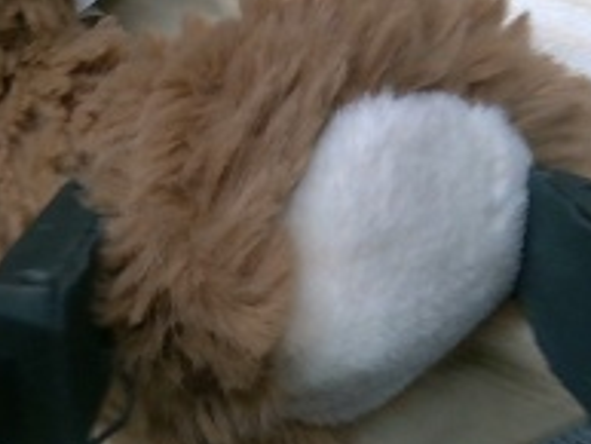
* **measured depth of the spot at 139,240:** 79 mm.
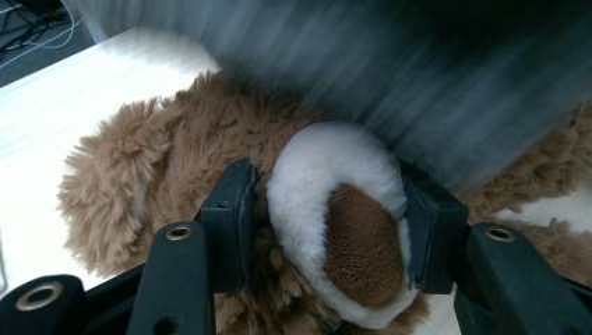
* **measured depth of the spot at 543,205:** 182 mm.
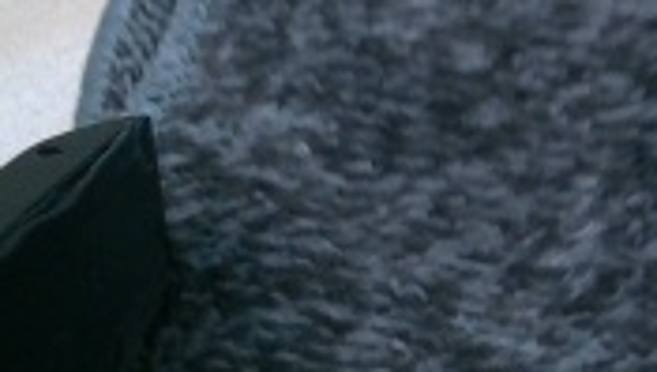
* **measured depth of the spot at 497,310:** 90 mm.
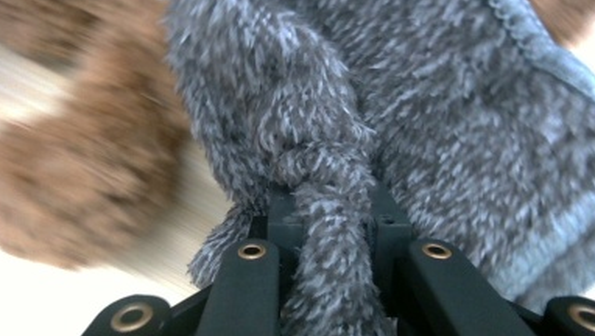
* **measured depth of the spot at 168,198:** 156 mm.
